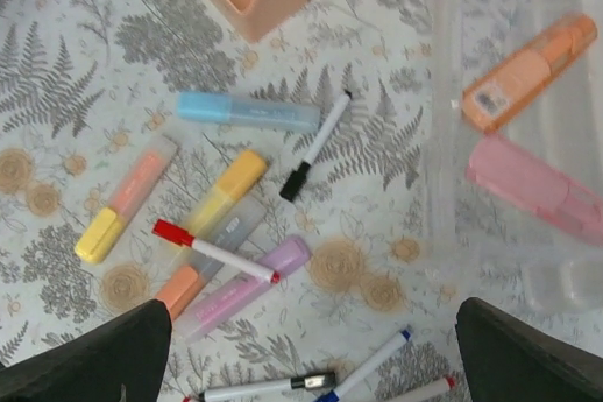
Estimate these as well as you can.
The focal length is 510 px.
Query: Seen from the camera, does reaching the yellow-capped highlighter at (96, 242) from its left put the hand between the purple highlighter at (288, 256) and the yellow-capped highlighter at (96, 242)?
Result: no
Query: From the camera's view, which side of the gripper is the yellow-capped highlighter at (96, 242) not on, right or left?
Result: right
